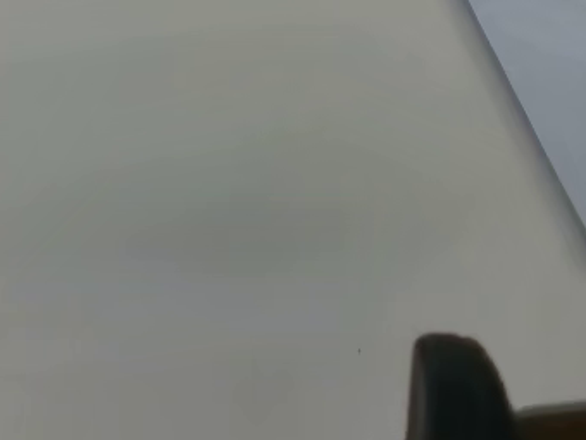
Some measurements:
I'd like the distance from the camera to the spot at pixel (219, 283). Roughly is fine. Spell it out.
Forty-nine centimetres.

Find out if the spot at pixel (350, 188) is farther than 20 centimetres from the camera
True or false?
True.

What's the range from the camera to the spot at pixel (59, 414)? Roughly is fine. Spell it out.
Forty-seven centimetres.

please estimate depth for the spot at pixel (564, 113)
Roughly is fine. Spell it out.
Fifty-three centimetres.

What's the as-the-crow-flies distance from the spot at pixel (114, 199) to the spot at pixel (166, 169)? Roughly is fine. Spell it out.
Three centimetres.

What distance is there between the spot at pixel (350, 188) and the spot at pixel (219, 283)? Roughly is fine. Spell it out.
Eight centimetres.

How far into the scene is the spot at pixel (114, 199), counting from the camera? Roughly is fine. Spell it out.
Fifty-one centimetres.

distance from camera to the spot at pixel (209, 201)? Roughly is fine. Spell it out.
Fifty-one centimetres.

